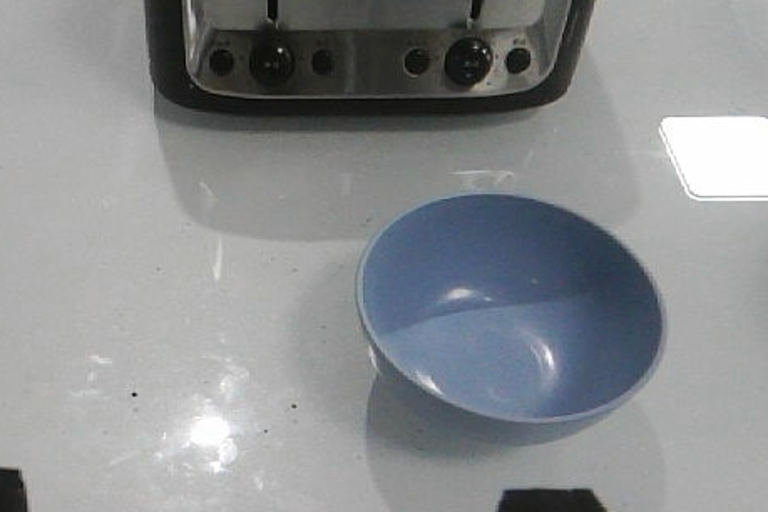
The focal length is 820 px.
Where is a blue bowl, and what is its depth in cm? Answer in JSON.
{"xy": [512, 320], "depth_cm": 42.2}
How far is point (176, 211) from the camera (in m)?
0.482
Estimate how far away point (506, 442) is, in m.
0.350
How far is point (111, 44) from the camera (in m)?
0.585
